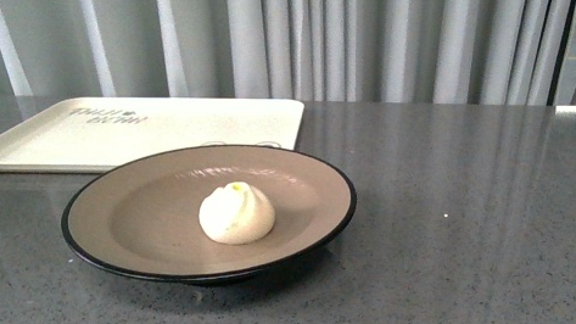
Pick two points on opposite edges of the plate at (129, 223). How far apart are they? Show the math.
Physical span ~ 21.3 cm
Edge pixels: (62, 221), (355, 209)
Span in the image = sqrt((355 - 62)**2 + (221 - 209)**2) = 293 px
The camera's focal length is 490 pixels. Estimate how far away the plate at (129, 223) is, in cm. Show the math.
Distance = focal length * physical span / span in the image = 490 * 21.3 / 293 = 35.6 cm
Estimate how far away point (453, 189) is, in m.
0.511
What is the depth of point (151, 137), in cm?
63.6
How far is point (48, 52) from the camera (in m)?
0.804
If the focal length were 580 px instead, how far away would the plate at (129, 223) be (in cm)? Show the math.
Distance = focal length * physical span / span in the image = 580 * 21.3 / 293 = 42.2 cm
